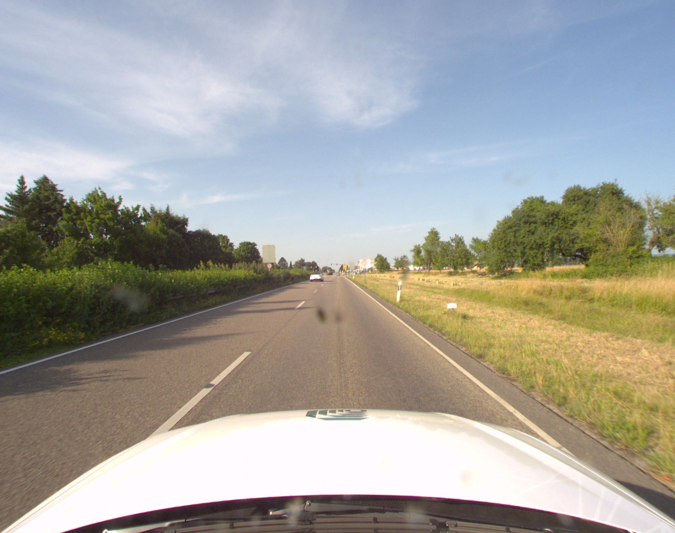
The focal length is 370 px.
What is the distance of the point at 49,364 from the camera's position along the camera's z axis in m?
6.28

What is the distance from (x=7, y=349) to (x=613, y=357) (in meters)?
11.0

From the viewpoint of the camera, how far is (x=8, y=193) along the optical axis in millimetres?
37032

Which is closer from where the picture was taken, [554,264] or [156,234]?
[554,264]

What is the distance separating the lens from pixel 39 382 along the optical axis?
5195mm

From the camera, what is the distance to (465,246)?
79.4 metres

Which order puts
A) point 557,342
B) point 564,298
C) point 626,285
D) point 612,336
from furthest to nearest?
point 564,298, point 626,285, point 612,336, point 557,342

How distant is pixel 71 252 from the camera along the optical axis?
35.9m

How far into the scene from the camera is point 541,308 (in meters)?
13.6

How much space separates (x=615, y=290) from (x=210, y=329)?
15.1 m

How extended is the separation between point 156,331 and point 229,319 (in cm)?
261

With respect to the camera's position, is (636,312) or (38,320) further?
(636,312)

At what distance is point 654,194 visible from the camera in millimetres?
32835

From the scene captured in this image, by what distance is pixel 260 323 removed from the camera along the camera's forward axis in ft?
36.1

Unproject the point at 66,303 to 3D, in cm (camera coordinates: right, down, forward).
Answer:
(-621, 83, 840)

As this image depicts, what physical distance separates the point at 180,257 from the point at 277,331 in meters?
51.7

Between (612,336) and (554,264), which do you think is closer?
(612,336)

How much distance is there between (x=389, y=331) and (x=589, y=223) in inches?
1613

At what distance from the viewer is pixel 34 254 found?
33.3m

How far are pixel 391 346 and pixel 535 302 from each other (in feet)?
32.2

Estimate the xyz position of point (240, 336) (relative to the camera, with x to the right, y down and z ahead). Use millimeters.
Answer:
(-2328, 1648, 8807)

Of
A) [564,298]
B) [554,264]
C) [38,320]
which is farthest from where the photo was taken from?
[554,264]

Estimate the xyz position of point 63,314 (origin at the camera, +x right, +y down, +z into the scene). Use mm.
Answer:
(-6356, 1107, 8502)
